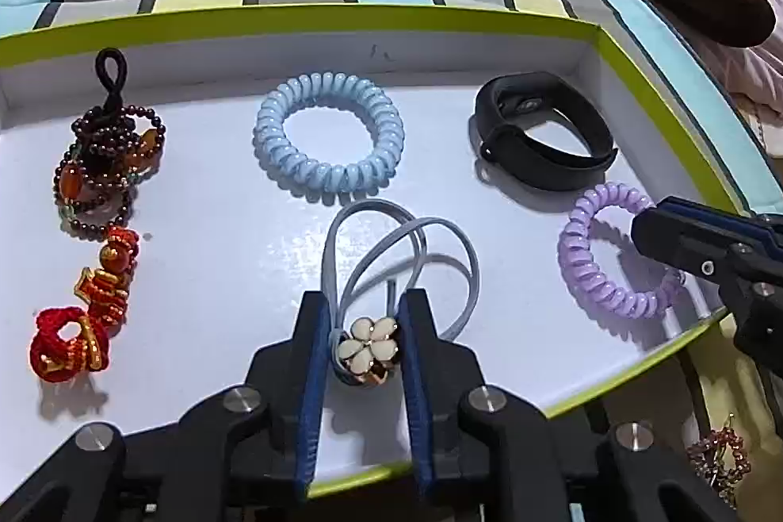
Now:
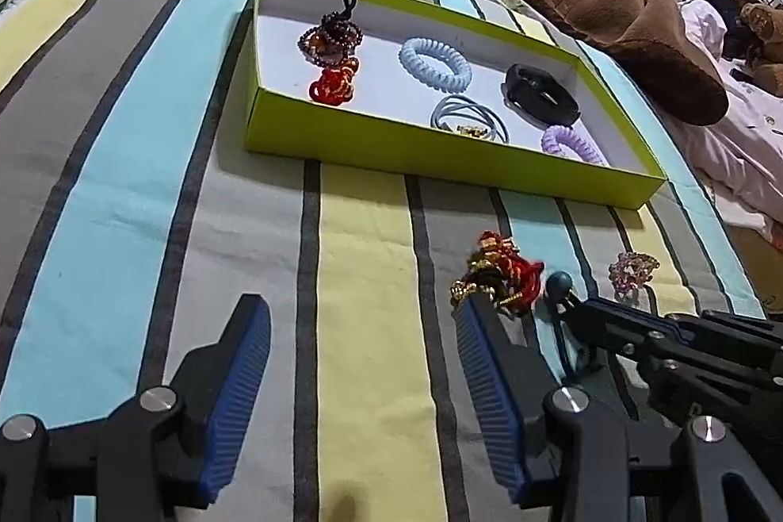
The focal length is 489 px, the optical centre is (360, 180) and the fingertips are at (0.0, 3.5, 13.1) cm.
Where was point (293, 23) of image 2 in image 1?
[63, 128]
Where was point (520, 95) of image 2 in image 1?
[507, 153]
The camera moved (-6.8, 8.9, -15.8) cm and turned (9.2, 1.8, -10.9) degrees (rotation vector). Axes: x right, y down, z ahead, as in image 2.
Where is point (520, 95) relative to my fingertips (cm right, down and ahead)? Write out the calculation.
Same point in image 1: (507, 153)
Lens distortion: small
Without the rotation = (507, 153) rotated by (-9.2, -1.8, 10.9) degrees = (487, 258)
Disparity in y = 258 − 95 = 163 px
Pixels from centre = 258 − 180 = 78 px
Depth = (focal length × move down − pixels from centre × move ahead) / disparity = (489 × 8.9 − 78 × (-15.8)) / 163 = (4352.1 − (-1232.4)) / 163 = 5584.5 / 163 = 34.3 cm
Right of the camera ≈ 11.7 cm
Down from the camera ≈ -6.2 cm
From the fingertips = (right, down, depth) − fingertips = (11.7, -6.2, 34.3) − (0.0, 3.5, 13.1) = (11.7, -9.7, 21.2) cm
Between the fingers? no
